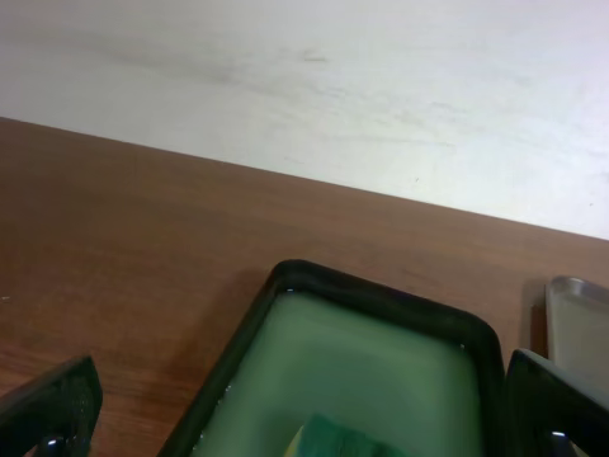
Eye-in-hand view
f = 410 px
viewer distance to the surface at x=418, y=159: 60.1 cm
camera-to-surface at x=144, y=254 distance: 39.8 cm
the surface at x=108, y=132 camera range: 62.4 cm
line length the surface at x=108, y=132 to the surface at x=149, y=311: 39.7 cm
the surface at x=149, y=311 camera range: 33.5 cm
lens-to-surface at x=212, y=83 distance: 57.5 cm
